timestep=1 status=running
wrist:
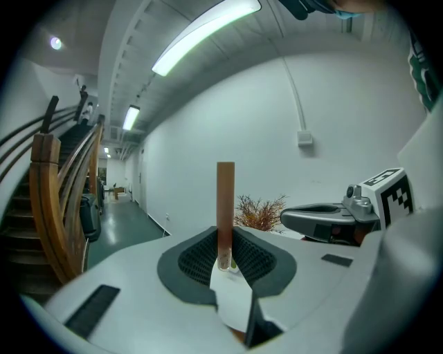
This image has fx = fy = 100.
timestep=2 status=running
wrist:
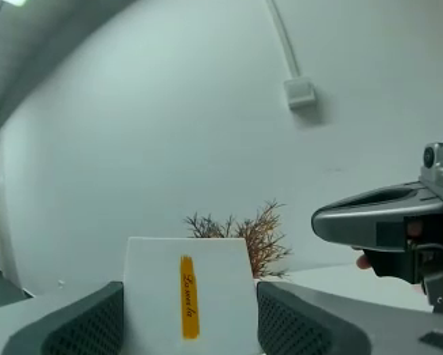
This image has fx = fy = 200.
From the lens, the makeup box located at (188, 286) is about 0.09 m away.
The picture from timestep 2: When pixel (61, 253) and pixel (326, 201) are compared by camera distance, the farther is pixel (61, 253).
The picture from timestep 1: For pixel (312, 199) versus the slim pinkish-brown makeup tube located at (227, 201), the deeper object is pixel (312, 199).
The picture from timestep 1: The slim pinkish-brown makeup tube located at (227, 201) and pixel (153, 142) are 2.70 m apart.
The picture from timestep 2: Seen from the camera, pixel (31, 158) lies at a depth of 1.35 m.
